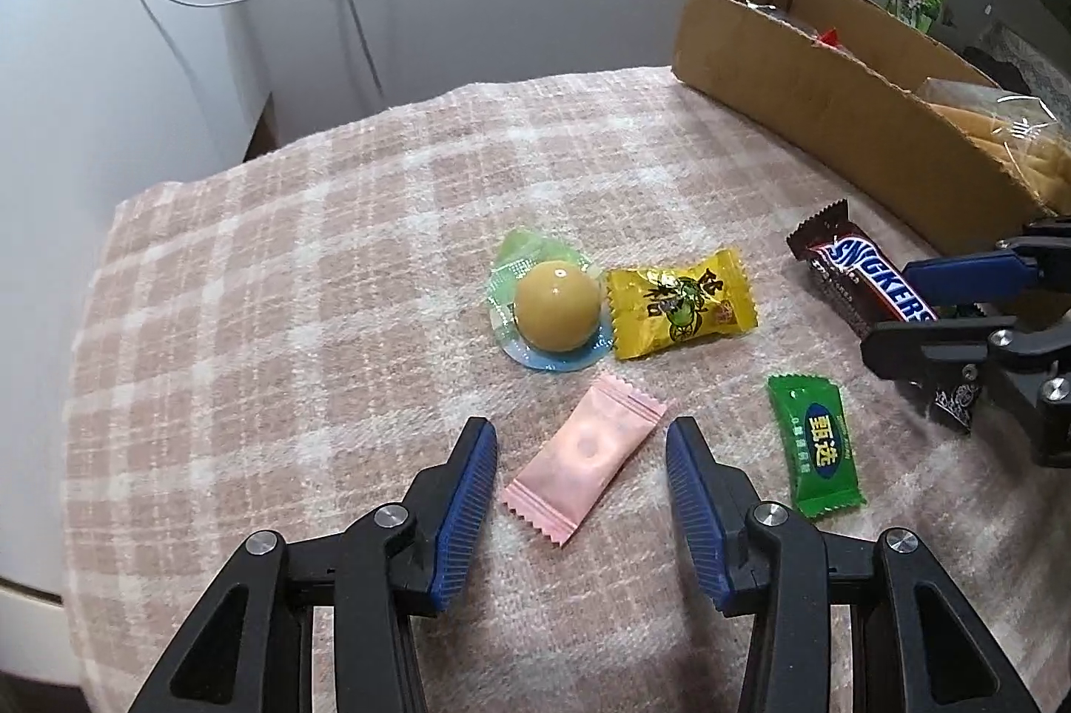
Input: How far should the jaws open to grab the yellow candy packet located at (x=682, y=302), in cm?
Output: 2.4 centimeters.
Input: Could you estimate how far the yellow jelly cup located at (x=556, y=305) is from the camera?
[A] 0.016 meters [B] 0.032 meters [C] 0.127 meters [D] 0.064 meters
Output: [C]
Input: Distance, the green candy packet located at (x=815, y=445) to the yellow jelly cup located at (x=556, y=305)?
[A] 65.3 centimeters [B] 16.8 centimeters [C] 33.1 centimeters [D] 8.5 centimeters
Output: [D]
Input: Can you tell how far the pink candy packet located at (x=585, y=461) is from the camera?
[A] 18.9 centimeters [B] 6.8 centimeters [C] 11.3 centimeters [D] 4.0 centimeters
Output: [C]
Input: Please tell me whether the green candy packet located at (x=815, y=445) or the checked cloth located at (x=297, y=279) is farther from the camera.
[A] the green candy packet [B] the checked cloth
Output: [B]
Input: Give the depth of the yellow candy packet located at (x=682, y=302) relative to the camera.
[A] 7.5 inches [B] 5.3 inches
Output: [B]
